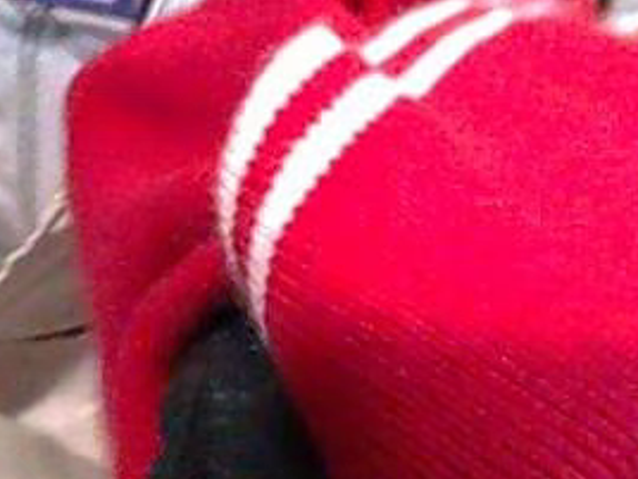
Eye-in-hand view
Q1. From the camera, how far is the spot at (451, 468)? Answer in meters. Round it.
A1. 0.06 m

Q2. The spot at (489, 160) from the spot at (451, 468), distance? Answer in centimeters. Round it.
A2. 2 cm

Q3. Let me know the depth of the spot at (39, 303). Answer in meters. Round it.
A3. 0.44 m

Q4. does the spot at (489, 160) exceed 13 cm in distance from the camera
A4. no

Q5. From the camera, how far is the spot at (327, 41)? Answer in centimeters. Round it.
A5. 7 cm

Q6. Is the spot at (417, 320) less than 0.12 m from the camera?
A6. yes

